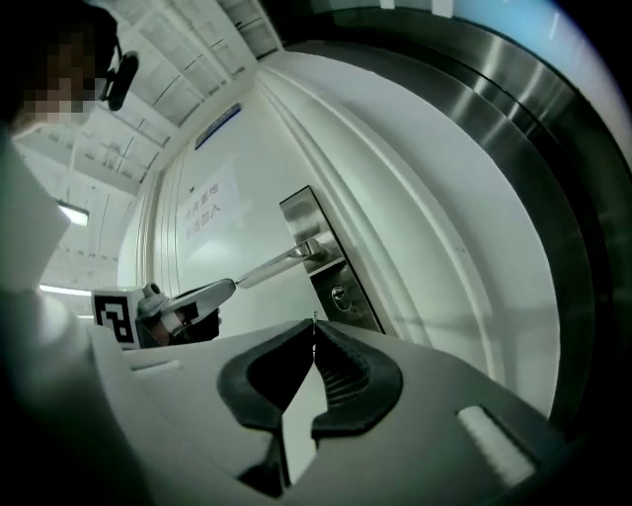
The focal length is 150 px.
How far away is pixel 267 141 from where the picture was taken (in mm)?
353

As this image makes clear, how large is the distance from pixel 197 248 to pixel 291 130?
1.327 ft

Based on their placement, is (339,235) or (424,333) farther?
(339,235)

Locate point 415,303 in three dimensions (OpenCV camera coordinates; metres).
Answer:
(0.121, 0.068, 0.156)

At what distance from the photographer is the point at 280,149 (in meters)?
0.326

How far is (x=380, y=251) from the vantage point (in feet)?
0.600

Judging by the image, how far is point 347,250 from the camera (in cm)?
23.0

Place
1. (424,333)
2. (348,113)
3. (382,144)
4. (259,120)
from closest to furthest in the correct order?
(424,333) < (382,144) < (348,113) < (259,120)

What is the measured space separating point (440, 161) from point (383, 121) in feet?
0.423

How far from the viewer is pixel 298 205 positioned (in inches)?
10.64

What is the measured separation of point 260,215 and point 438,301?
339 millimetres

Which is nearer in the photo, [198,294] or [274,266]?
[198,294]

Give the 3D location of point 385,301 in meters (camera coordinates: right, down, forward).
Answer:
(0.090, 0.069, 0.176)

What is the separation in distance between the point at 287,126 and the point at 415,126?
27.3cm

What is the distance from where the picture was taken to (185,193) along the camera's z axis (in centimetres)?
47.2

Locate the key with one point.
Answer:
[314, 319]

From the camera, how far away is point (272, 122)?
371 millimetres

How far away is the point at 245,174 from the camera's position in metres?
0.352
